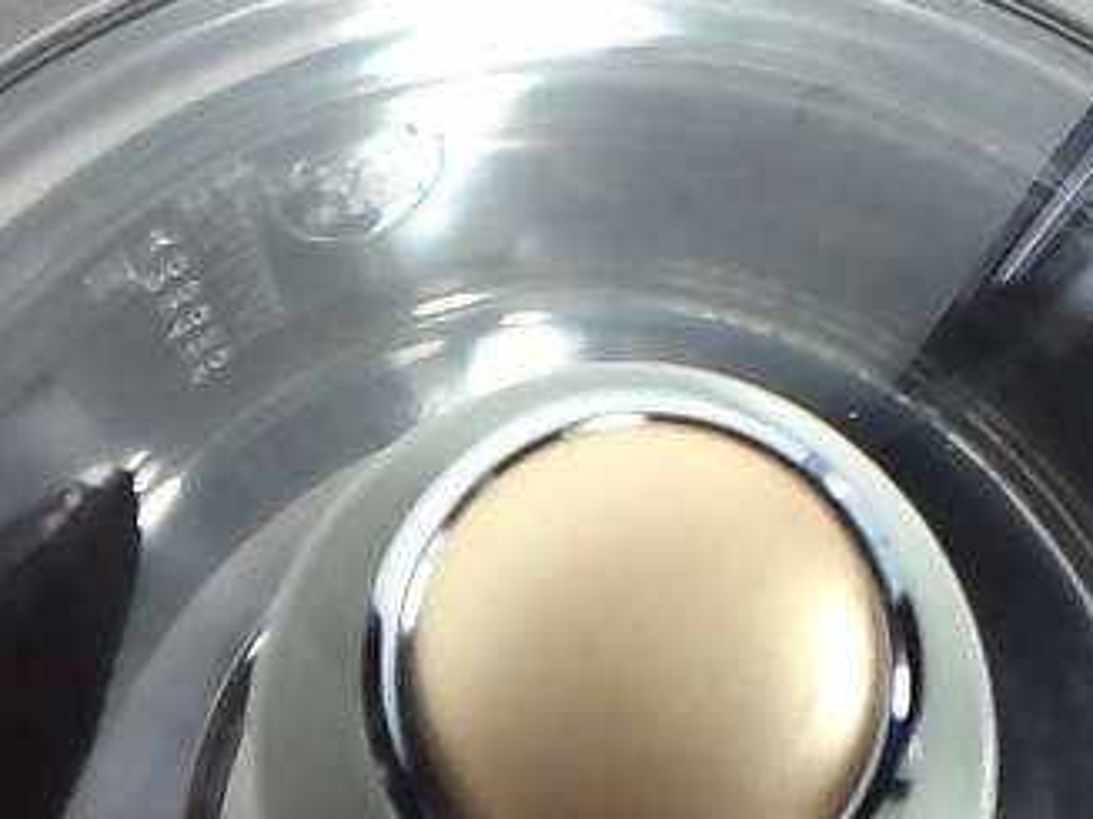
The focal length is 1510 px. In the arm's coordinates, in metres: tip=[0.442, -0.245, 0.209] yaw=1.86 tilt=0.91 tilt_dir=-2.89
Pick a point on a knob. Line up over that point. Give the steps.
Knob: pixel (643, 673)
Spot straight below the gripper: (655, 512)
Gap right in the image ≈ -0.001 m
Gap up in the image ≈ -0.015 m
Image right, in the arm's axes = (cos(yaw), sin(yaw)) = (cos(1.86), sin(1.86)) = (-0.285, 0.958)
Image up, in the arm's axes = (-sin(yaw), cos(yaw)) = (-0.958, -0.285)
Move = gap right × image right + gap up × image up = -0.001 × (-0.285, 0.958) + (-0.015) × (-0.958, -0.285) = (0.015, 0.003) m
Target = tip + move = (0.442, -0.245) + (0.015, 0.003) = (0.457, -0.242) m
Length of the move = √(0.015² + 0.003²) = 0.015 m
Lined up already (within 0.02 m)? 0.015 < 0.02, so yes
